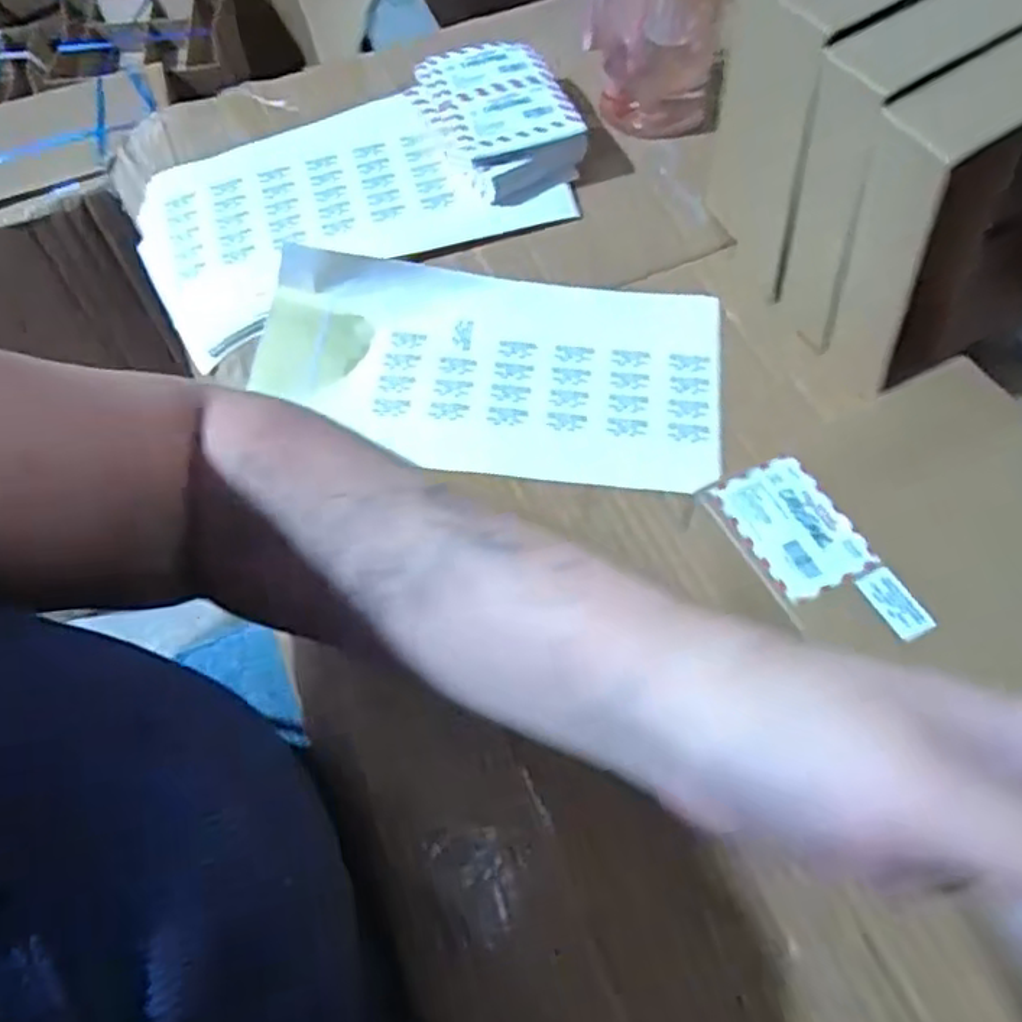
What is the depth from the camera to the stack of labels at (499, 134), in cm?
54.9
